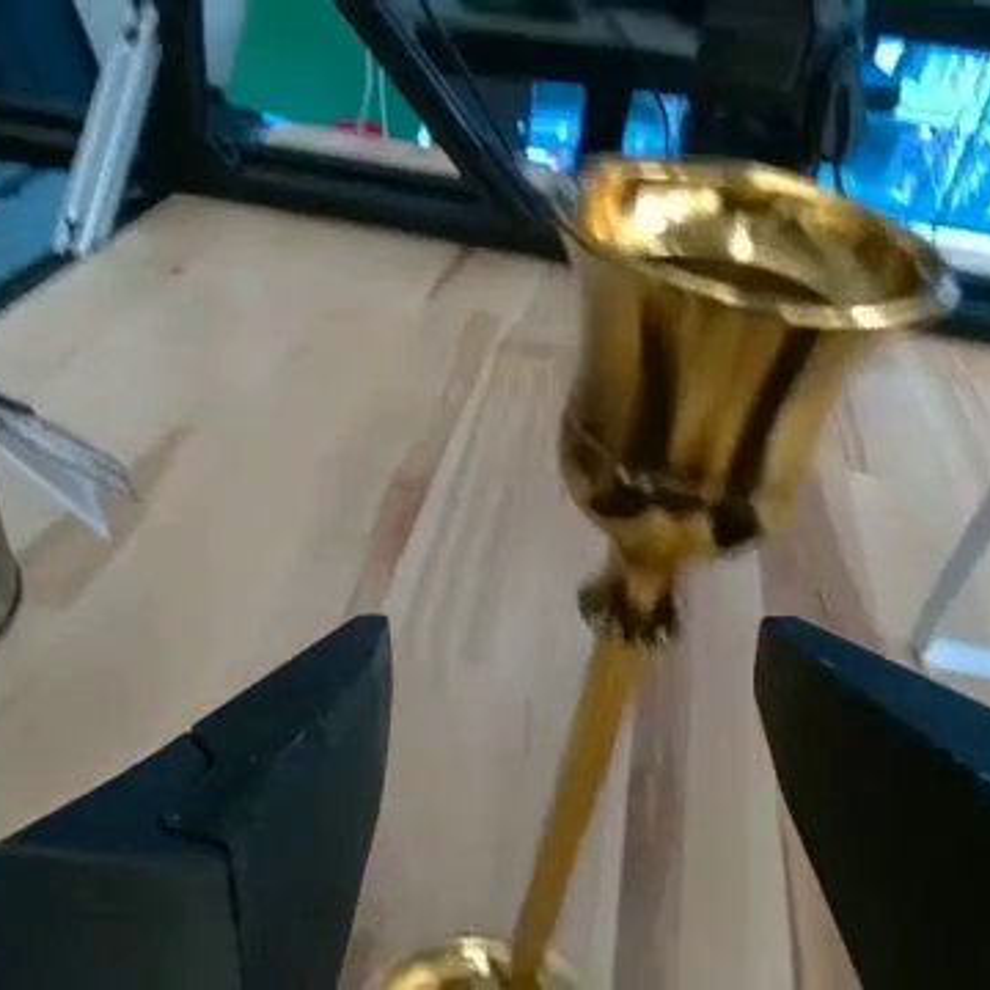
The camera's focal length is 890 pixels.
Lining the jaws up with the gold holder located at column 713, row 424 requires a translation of 6 millimeters to the right and 37 millimeters up.
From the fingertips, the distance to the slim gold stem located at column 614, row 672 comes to 10 millimeters.
